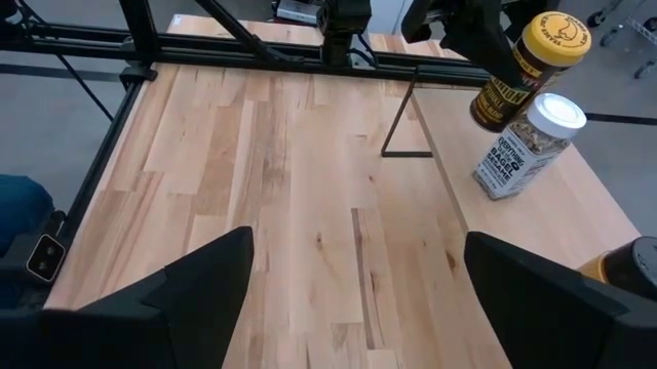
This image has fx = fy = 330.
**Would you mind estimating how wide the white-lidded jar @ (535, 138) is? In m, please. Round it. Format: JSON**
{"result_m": 0.05}

